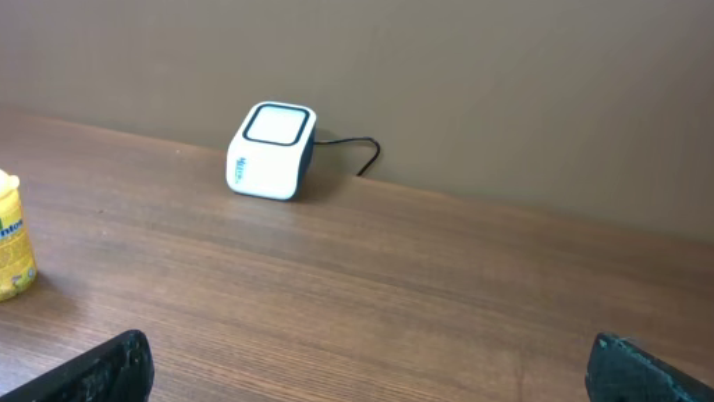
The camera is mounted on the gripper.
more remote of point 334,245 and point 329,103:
point 329,103
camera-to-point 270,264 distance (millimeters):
440
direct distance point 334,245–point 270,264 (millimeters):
75
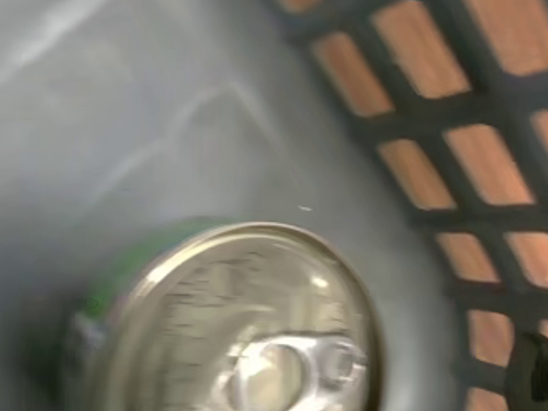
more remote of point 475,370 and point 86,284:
point 475,370
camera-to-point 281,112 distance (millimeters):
161
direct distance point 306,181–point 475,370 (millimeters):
84
